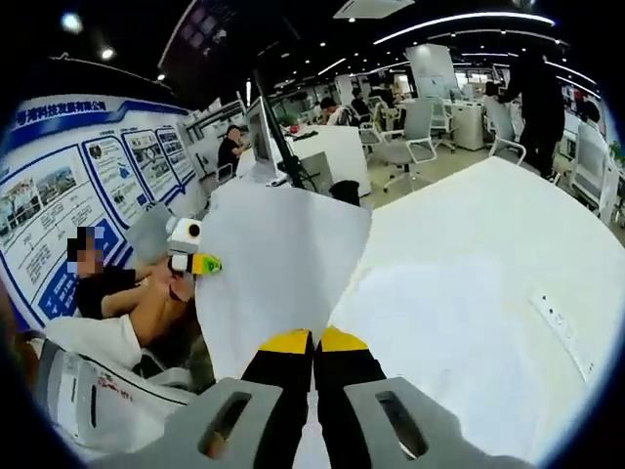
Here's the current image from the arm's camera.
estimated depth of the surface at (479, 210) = 40 cm
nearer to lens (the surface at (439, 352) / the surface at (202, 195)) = the surface at (439, 352)
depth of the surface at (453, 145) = 252 cm
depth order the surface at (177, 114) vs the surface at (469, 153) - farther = the surface at (177, 114)
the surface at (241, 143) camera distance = 305 cm
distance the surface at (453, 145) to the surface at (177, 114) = 542 cm
